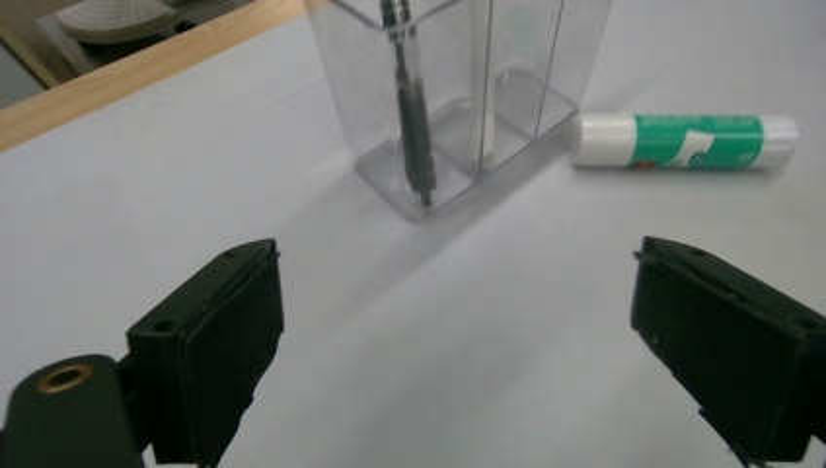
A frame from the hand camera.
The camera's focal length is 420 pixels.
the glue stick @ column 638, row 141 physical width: 24 millimeters
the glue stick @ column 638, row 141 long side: 98 millimeters
